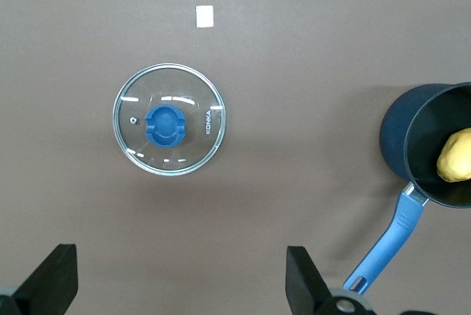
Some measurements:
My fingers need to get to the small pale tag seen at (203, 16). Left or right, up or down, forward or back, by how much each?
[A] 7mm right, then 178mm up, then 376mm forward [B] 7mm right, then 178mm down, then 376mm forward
A

